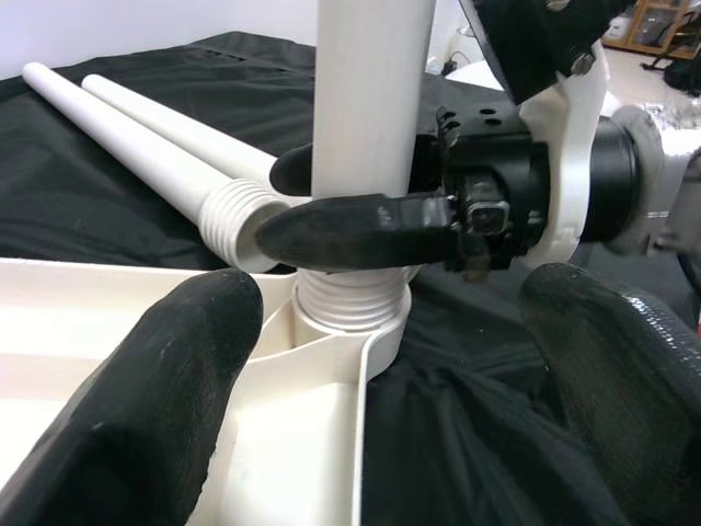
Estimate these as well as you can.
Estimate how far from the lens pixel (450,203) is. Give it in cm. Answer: 14.3 cm
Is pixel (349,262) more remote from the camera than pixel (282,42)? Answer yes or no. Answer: no
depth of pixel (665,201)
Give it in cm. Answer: 14.9 cm
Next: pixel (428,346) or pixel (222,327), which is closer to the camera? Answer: pixel (222,327)
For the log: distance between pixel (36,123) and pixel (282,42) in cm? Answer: 36.6 cm
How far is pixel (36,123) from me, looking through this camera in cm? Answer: 35.9 cm
